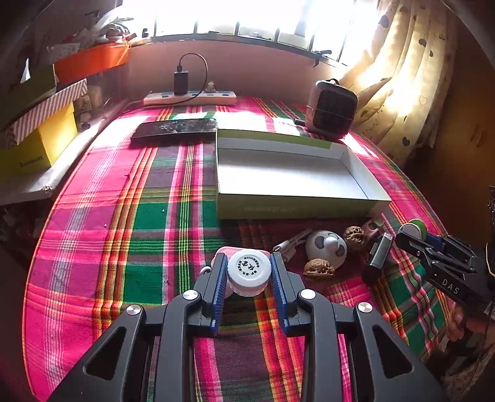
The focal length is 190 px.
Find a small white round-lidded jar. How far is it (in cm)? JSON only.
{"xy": [249, 269], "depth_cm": 10.8}
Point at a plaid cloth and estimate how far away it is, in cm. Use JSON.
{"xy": [148, 222], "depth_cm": 18.1}
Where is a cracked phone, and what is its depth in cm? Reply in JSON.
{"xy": [174, 129], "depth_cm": 30.0}
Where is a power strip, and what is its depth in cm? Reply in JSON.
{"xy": [219, 98], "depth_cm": 44.5}
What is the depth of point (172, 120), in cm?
32.8
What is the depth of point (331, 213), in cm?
21.3
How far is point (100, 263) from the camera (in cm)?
13.9
